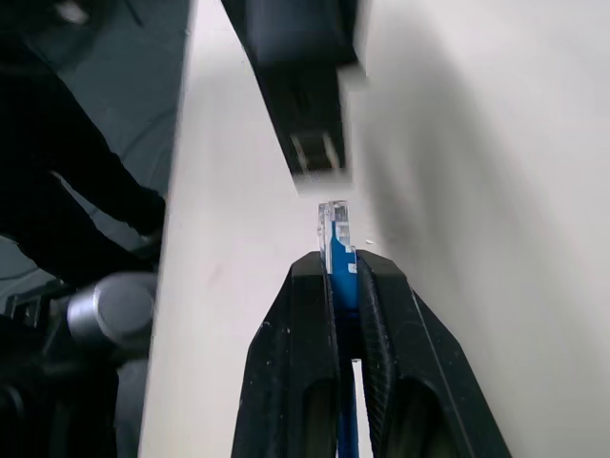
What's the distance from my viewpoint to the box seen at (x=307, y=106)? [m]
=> 0.101
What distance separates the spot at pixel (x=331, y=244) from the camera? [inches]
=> 3.4
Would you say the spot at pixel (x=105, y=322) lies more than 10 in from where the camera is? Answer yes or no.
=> yes
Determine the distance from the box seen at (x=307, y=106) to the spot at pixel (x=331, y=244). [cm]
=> 3.9
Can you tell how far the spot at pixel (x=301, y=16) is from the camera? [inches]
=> 3.6
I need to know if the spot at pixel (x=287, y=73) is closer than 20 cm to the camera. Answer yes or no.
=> yes
